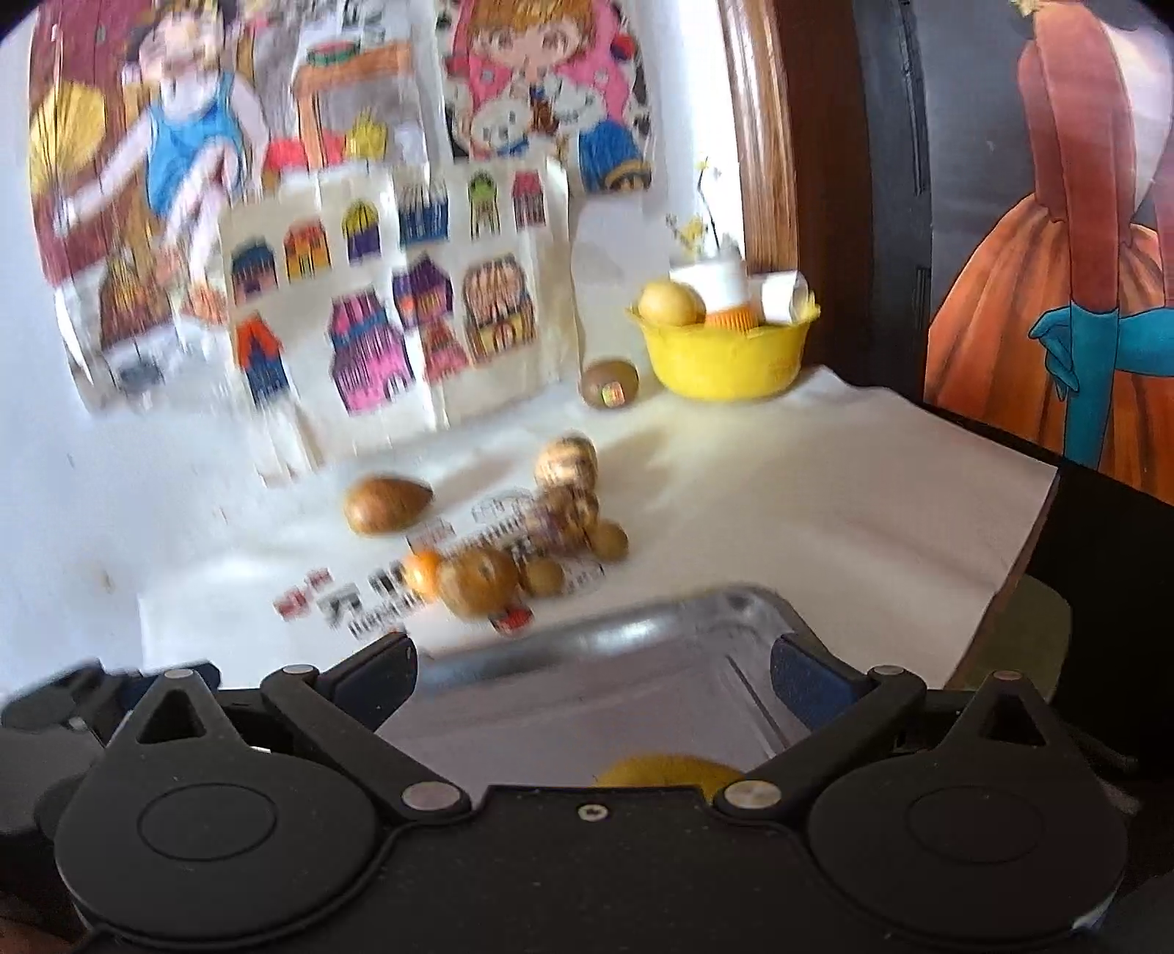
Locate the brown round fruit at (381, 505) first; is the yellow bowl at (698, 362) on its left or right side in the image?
right
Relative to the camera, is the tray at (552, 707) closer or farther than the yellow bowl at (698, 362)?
closer
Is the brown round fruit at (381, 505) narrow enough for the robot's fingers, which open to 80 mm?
Yes
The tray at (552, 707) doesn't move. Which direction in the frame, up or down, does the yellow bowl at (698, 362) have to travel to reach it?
down
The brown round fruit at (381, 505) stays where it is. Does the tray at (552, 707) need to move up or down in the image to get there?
up
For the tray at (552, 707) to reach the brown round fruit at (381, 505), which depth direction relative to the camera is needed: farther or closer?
farther
